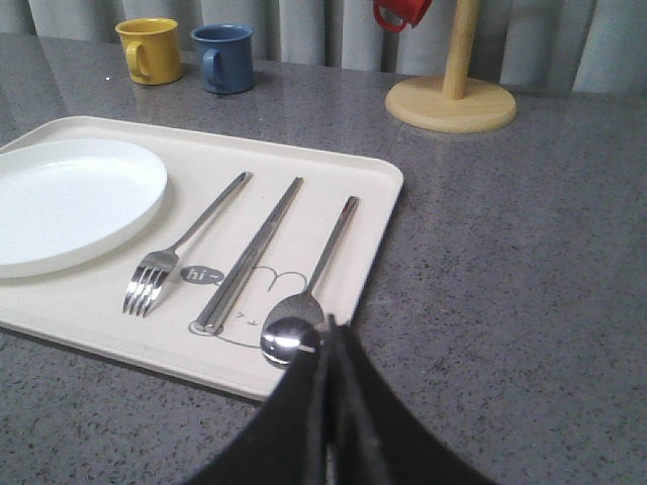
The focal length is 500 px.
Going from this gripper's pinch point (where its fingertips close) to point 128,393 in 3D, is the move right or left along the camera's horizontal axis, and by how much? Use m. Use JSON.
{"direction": "left", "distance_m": 0.107}

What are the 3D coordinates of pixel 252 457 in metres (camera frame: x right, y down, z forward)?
(-0.009, 0.030, 0.067)

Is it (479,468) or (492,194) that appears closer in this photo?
(479,468)

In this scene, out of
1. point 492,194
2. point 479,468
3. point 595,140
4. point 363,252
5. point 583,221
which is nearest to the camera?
point 479,468

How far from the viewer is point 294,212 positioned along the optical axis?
0.407m

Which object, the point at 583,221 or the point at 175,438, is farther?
the point at 583,221

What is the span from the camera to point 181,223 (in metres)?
0.397

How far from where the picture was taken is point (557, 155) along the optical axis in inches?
19.25

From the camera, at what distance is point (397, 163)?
477mm

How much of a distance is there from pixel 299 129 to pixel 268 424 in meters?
0.484

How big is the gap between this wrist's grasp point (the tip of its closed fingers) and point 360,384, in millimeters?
30

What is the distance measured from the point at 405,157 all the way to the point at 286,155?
0.116 m

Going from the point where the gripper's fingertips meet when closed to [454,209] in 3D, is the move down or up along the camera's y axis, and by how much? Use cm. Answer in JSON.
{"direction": "up", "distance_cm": 4.9}

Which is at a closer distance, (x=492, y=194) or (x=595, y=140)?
(x=492, y=194)

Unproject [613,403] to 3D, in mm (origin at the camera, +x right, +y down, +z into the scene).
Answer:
(154, 91, 265)

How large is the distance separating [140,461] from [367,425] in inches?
8.20

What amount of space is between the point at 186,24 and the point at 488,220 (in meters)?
0.589

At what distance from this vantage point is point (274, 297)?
330mm

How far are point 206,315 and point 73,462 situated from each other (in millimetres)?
103

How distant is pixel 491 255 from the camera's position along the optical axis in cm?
36.5

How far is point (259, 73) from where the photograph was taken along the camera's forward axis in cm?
68.4

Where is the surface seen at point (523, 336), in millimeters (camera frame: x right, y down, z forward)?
(122, 64, 302)

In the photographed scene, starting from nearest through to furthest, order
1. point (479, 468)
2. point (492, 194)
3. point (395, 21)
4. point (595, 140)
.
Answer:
1. point (479, 468)
2. point (492, 194)
3. point (595, 140)
4. point (395, 21)

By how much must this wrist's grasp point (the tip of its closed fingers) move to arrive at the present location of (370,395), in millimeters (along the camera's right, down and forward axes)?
(5, -5, -33)

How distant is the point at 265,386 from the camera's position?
27.3 centimetres

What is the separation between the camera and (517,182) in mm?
447
